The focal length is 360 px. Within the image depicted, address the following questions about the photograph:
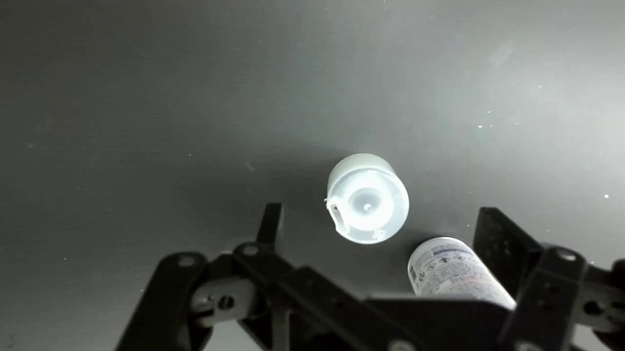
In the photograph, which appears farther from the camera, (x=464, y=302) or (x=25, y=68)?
(x=25, y=68)

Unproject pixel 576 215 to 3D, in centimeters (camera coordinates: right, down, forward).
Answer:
(22.2, 3.2, 30.4)

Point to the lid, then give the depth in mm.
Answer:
(367, 203), 257 mm

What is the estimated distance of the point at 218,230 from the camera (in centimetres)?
32.9

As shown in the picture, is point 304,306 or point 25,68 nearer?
point 304,306

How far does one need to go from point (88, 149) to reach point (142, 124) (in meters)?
0.057

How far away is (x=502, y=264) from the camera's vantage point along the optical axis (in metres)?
0.137

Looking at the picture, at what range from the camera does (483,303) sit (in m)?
0.095

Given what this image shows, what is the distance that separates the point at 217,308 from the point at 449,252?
0.738 feet

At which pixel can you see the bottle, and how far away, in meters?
[453,270], 0.263 meters

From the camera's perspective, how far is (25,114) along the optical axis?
1.030 feet

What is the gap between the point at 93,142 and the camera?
1.038 ft

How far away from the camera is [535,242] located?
0.419 ft

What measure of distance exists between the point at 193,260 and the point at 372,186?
0.168 metres

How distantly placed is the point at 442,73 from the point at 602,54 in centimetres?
11.9

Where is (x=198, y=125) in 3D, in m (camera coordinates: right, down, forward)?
(-0.099, -0.044, 0.306)

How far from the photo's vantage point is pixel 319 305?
0.083 meters

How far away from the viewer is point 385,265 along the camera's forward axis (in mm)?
328

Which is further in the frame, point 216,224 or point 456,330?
point 216,224
